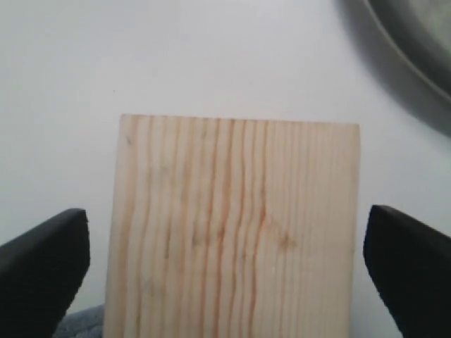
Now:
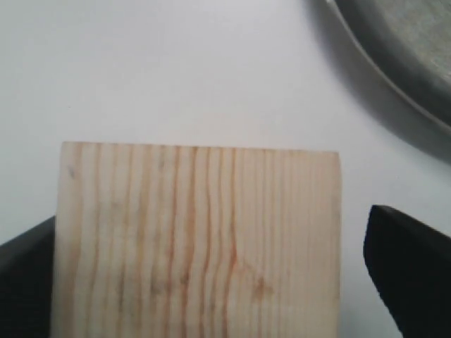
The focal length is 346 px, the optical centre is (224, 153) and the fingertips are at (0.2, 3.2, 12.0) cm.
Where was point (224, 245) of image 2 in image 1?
[255, 205]
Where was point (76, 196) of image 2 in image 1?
[132, 160]
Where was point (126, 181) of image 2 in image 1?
[173, 148]
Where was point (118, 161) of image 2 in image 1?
[167, 131]
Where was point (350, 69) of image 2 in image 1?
[374, 54]
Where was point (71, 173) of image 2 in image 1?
[128, 141]
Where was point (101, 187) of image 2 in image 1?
[152, 153]
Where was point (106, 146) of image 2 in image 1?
[157, 118]
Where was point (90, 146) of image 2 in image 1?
[145, 118]
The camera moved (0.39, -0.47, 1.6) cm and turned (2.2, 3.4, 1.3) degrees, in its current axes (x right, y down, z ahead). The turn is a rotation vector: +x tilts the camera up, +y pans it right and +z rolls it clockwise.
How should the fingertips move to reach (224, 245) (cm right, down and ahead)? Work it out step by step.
In image 1: (255, 205)
Lens distortion: small
With the camera's turn undone = (255, 205) rotated by (-2.2, -3.4, -1.3) degrees = (236, 218)
Shift in y = 218 − 245 = -27 px
Pixels from centre = 218 − 153 = 65 px
Depth = (focal length × move down − pixels from centre × move ahead) ÷ shift = (346 × (-0.47) − 65 × 1.6) ÷ (-27) = (-162.62 − 104) ÷ (-27) = -266.62 ÷ (-27) = 9.9 cm
Right of the camera = (x − centre x) × depth ÷ focal length = (224 − 224) × 9.9 ÷ 346 = 0.0 cm
Down from the camera = (y − centre y) × depth ÷ focal length = (245 − 153) × 9.9 ÷ 346 = 2.6 cm
Offset = (right, down, depth) − fingertips = (0.0, 2.6, 9.9) − (0.2, 3.2, 12.0) = (-0.2, -0.6, -2.1) cm
Between the fingers? maybe
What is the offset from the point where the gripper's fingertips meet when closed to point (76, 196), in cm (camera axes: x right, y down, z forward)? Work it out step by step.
In image 1: (132, 160)
Lens distortion: small
With the camera's turn undone = (132, 160) rotated by (-2.2, -3.4, -1.3) degrees = (110, 176)
Shift in x = 110 − 76 = 34 px
Pixels from centre = 110 − 224 = -114 px
Depth = (focal length × move right − pixels from centre × move ahead) ÷ shift = (346 × 0.39 − (-114) × 1.6) ÷ 34 = (134.94 − (-182.4)) ÷ 34 = 317.34 ÷ 34 = 9.3 cm
Right of the camera = (x − centre x) × depth ÷ focal length = (76 − 224) × 9.3 ÷ 346 = -4.0 cm
Down from the camera = (y − centre y) × depth ÷ focal length = (196 − 153) × 9.3 ÷ 346 = 1.2 cm
Offset = (right, down, depth) − fingertips = (-4.0, 1.2, 9.3) − (0.2, 3.2, 12.0) = (-4.2, -2.0, -2.7) cm
Between the fingers? no
